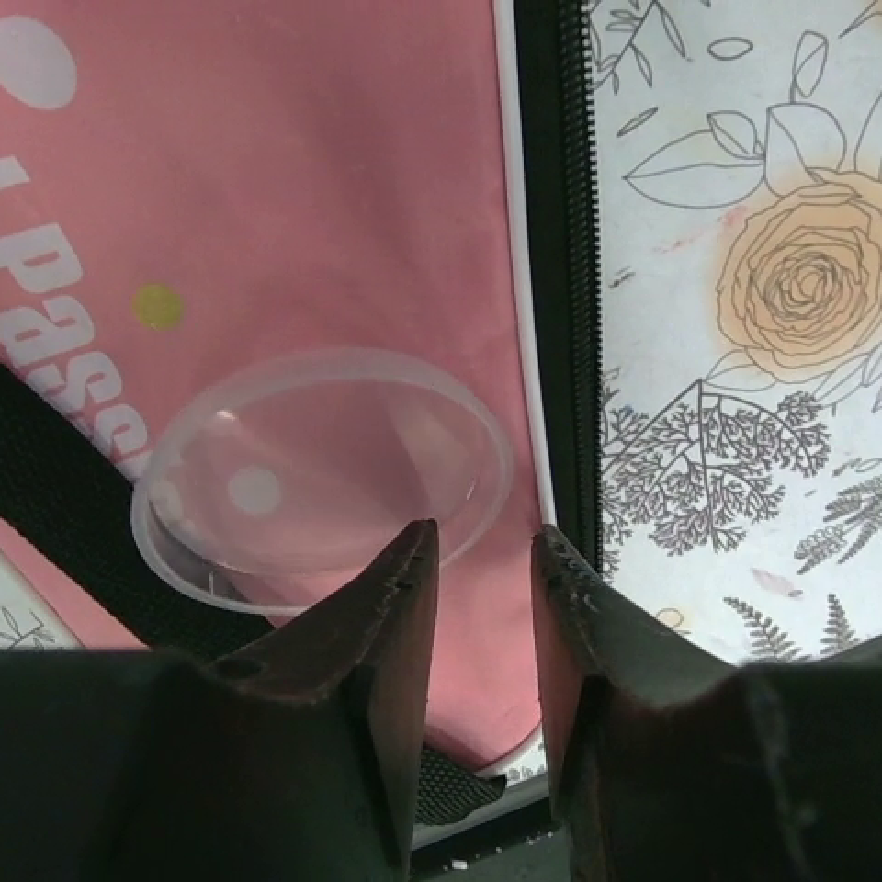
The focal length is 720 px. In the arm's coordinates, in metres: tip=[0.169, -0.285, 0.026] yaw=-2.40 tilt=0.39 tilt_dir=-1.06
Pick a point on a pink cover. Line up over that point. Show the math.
Pink cover: pixel (164, 193)
Spot straight below the gripper: (482, 540)
Offset right in the image: about -0.051 m
Offset up in the image: about 0.069 m
Image right, in the arm's axes = (cos(yaw), sin(yaw)) = (cos(-2.40), sin(-2.40)) = (-0.737, -0.675)
Image up, in the arm's axes = (-sin(yaw), cos(yaw)) = (0.675, -0.737)
Move = offset right * image right + offset up * image up = -0.051 * (-0.737, -0.675) + 0.069 * (0.675, -0.737) = (0.084, -0.016) m
Target = tip + move = (0.169, -0.285) + (0.084, -0.016) = (0.253, -0.301) m
Distance to move = sqrt(0.084^2 + (-0.016)^2) = 0.086 m
Lined up to begin with (within 0.02 m)? 0.086 >= 0.02, so no
